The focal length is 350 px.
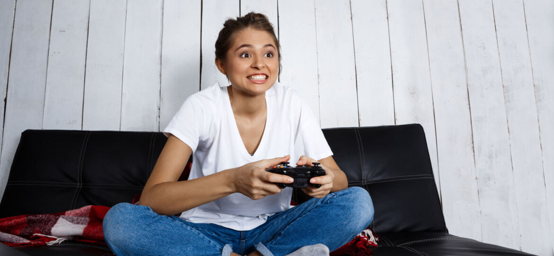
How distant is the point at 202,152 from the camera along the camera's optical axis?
48.3 inches

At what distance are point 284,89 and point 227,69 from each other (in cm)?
23

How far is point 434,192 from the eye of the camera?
1451mm

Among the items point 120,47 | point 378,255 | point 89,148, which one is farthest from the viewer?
point 120,47

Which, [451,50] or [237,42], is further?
[451,50]

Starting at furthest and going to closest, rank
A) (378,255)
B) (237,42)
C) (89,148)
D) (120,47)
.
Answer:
(120,47) > (89,148) > (237,42) > (378,255)

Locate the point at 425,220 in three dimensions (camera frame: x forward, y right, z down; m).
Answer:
(1.39, 0.59, 0.36)

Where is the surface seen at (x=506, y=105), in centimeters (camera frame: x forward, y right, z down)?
(196, 128, -13)

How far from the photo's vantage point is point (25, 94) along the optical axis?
5.84 feet

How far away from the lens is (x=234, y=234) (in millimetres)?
1080

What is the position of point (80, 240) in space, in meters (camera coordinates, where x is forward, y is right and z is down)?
(1.20, -0.67, 0.38)

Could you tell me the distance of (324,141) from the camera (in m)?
1.28

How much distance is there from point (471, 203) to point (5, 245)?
6.61ft

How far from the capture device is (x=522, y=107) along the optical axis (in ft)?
6.43

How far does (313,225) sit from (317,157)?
1.08 feet

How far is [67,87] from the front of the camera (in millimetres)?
1787

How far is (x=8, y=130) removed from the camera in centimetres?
177

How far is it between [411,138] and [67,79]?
170 centimetres

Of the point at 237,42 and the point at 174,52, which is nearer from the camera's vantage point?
the point at 237,42

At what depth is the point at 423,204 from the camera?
141 centimetres

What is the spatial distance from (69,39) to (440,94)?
6.55 feet

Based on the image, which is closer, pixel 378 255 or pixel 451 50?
pixel 378 255

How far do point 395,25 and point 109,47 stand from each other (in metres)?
1.54
